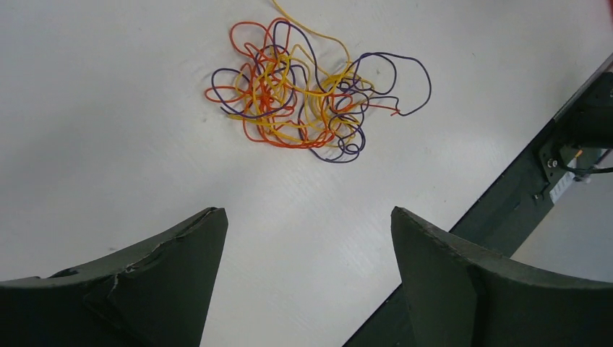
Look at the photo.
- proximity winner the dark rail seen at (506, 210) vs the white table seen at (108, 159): the white table
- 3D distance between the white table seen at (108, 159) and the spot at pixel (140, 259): 21.7 centimeters
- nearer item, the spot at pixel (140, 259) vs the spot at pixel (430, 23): the spot at pixel (140, 259)
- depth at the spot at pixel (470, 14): 37.5 centimeters
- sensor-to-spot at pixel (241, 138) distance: 29.7 centimeters
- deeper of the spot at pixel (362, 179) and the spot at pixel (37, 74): the spot at pixel (362, 179)
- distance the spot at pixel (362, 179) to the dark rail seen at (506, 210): 26.9 centimeters
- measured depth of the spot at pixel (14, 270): 24.6 centimeters
